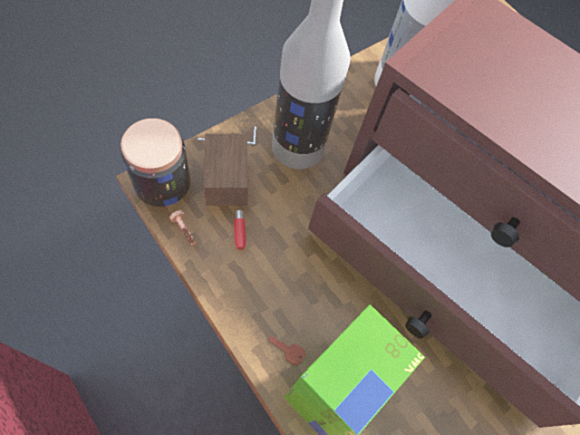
Question: Say the depth of the surface at x=385, y=162.
(A) 333 mm (B) 718 mm
Answer: B

Question: What's the range from the camera to the block at pixel x=226, y=169?
(A) 1470 mm (B) 978 mm (C) 651 mm
Answer: C

Question: Find the depth of the key at pixel x=290, y=351.
(A) 1243 mm (B) 871 mm (C) 611 mm
Answer: C

Question: What's the distance to the surface at x=242, y=170 from the camera position?
(A) 1390 mm (B) 653 mm (C) 6297 mm (D) 2958 mm
Answer: B

Question: Depth reading at the plug at pixel x=239, y=230?
(A) 1108 mm (B) 1866 mm (C) 658 mm (D) 391 mm
Answer: C

Question: For this image, determine the depth of the bolt at pixel x=182, y=225.
(A) 655 mm (B) 1239 mm
Answer: A

Question: I'd like to know which is nearer the camera: the surface at x=106, y=253 or the surface at x=512, y=301.
(A) the surface at x=106, y=253 (B) the surface at x=512, y=301
Answer: B

Question: The plug at pixel x=239, y=230 from the key at pixel x=290, y=351, distance?
(A) 84 mm (B) 163 mm
Answer: B

